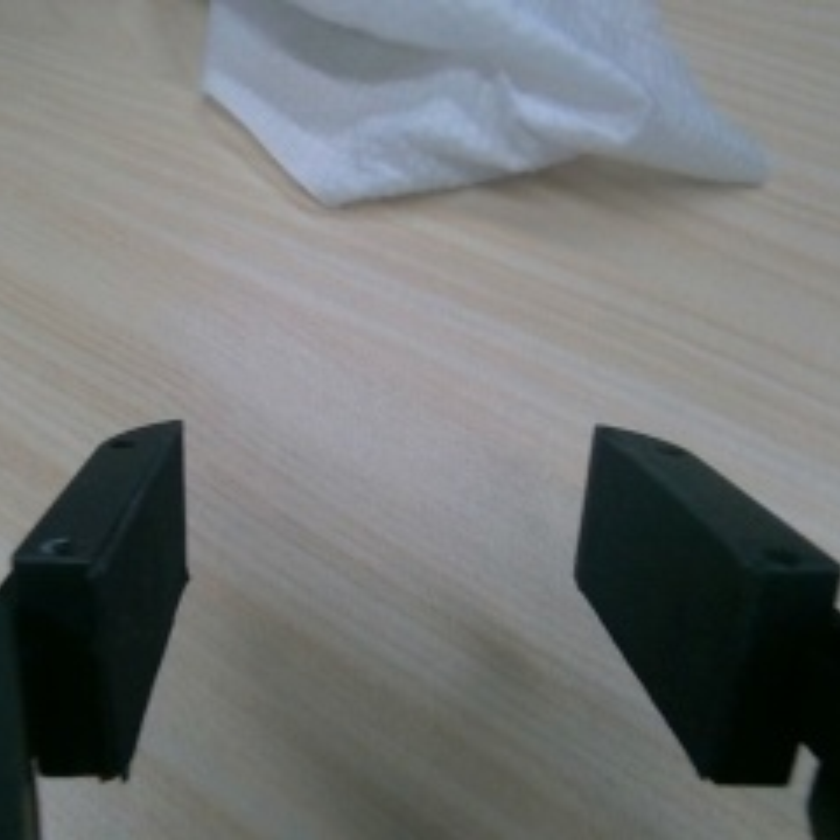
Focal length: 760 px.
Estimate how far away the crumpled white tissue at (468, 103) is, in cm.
16.8
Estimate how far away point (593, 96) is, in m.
0.152
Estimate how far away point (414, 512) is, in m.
0.131
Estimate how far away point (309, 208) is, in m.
0.167
